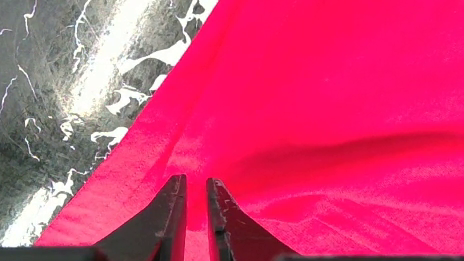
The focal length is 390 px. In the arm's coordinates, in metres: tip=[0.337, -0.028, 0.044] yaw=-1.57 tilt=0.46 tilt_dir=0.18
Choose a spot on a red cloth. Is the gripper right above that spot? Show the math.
Red cloth: at (345, 88)
Going straight down, the gripper lands at: (202, 156)
Error right in the picture ≈ 0.056 m
Error up in the picture ≈ 0.034 m
Picture right, in the arm's axes = (cos(yaw), sin(yaw)) = (cos(-1.57), sin(-1.57)) = (0.001, -1.000)
Picture up, in the arm's axes = (-sin(yaw), cos(yaw)) = (1.000, 0.001)
Move = error right × picture right + error up × picture up = 0.056 × (0.001, -1.000) + 0.034 × (1.000, 0.001) = (0.034, -0.056) m
New position = tip + move = (0.337, -0.028) + (0.034, -0.056) = (0.371, -0.084) m
Distance to move = √(0.034² + (-0.056)²) = 0.066 m
Lined up (within 0.02 m)? 0.066 ≥ 0.02, so no
